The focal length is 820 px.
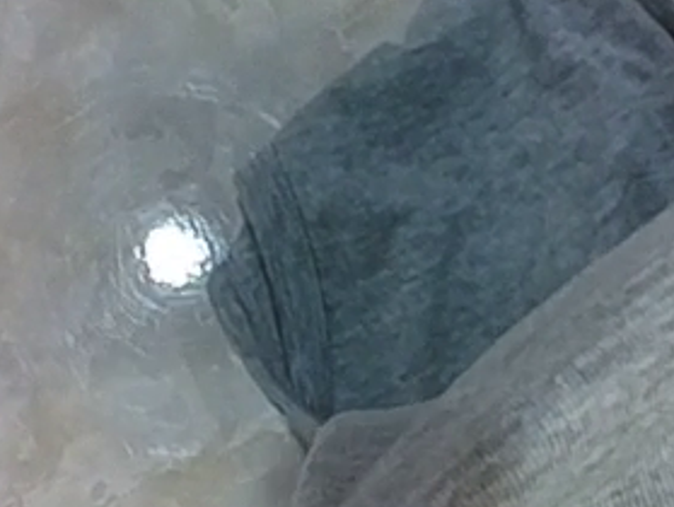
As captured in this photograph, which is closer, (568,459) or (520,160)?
(568,459)

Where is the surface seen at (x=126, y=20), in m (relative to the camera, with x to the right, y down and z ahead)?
(-0.071, -0.077, 0.263)

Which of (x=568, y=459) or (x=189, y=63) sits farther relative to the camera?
(x=189, y=63)

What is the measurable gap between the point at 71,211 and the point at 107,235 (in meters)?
0.01

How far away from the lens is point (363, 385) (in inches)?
9.67

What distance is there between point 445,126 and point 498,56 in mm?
33

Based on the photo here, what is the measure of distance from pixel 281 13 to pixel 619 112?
0.12 m

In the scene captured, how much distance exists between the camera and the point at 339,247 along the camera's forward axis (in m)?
0.24

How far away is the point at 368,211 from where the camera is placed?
243mm

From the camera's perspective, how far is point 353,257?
0.802 feet

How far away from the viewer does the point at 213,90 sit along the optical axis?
0.26 meters

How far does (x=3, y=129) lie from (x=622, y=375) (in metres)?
0.23

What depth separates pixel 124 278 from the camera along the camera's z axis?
252 millimetres

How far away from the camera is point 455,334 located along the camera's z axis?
0.25 meters

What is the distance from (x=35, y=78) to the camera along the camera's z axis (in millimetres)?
256

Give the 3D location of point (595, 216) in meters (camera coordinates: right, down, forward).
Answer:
(0.085, -0.012, 0.262)

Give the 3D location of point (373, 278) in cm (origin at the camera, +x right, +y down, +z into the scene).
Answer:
(1.1, 0.8, 24.6)

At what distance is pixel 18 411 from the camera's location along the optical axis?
0.24 m

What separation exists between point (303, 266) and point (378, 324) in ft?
0.09

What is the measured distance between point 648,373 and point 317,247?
164mm
